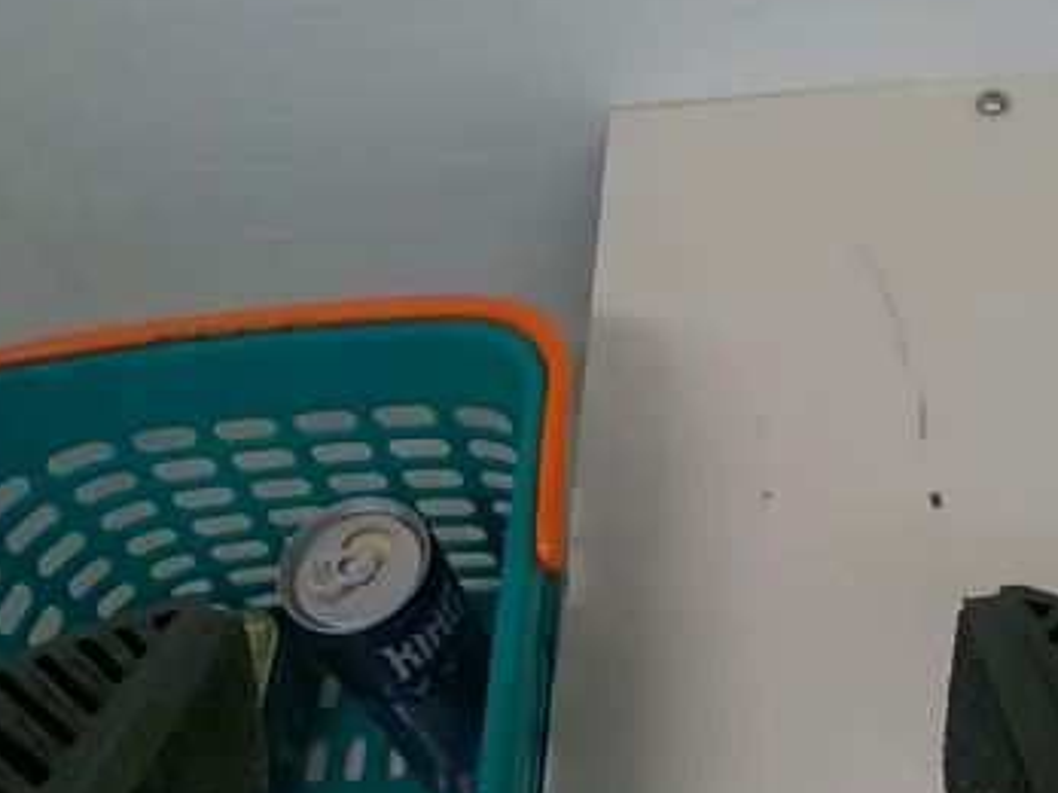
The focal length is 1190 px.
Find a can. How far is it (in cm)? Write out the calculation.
Location: (367, 584)
Endpoints: (347, 692), (464, 598)
Apparent size = √((464 − 347)² + (692 − 598)²) = 150 px
Real size ≈ 5.4 cm
Depth = focal length × real size ÷ apparent size = 1190 × 5.4 ÷ 150 = 42.8 cm
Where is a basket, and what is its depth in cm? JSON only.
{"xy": [22, 492], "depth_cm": 47.7}
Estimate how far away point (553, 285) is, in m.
0.636
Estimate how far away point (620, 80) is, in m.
0.533
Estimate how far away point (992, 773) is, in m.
0.105
